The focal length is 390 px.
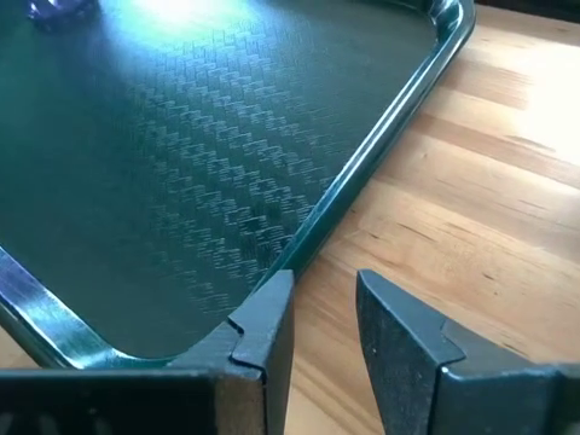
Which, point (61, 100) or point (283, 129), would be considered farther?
point (61, 100)

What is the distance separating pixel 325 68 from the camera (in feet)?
0.94

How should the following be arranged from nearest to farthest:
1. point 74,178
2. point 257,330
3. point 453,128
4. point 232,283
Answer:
1. point 257,330
2. point 232,283
3. point 453,128
4. point 74,178

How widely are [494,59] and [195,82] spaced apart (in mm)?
213

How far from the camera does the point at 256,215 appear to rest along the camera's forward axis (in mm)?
225

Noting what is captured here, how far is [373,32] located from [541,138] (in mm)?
145

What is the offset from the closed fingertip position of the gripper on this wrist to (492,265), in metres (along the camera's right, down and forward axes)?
(0.088, 0.004, 0.082)

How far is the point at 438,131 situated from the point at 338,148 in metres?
0.06

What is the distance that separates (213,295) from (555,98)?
9.27 inches

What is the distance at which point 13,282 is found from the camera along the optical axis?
0.21 meters

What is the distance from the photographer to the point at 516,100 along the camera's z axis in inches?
9.59

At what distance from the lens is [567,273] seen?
7.23 inches

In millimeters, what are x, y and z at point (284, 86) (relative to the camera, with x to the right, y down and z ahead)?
(-4, -94, 281)

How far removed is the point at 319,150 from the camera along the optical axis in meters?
0.24

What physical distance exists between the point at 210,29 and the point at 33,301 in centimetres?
24.9

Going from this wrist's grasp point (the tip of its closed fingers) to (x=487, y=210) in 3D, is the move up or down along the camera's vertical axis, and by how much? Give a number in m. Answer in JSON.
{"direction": "up", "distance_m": 0.023}

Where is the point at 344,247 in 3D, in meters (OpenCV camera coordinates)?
(0.029, 0.016, 0.208)

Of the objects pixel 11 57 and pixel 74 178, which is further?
pixel 11 57

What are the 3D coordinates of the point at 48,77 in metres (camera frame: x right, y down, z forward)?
(-0.202, -0.117, 0.329)

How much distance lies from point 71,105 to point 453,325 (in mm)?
323

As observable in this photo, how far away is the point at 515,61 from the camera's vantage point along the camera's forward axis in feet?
0.86

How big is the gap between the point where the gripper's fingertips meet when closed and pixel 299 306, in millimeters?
90

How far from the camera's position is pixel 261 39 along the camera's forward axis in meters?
0.32

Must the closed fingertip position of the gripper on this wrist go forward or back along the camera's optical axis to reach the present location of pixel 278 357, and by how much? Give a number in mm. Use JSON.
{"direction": "back", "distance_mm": 40}

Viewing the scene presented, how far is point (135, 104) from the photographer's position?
0.964ft

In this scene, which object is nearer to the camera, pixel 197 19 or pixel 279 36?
pixel 279 36

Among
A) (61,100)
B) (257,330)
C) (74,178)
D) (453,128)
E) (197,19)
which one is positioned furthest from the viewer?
(197,19)
